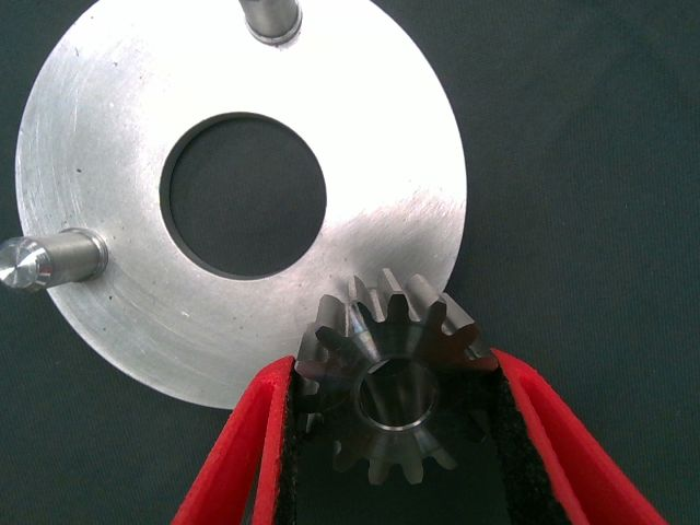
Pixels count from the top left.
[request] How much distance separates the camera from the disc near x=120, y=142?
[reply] Roughly 12.7 cm.
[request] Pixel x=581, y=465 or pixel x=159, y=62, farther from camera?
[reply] I think pixel x=159, y=62.
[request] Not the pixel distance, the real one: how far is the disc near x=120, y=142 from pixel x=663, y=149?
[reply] I'd say 17.5 cm.
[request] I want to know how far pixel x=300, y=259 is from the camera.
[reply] That's 13.5 cm.
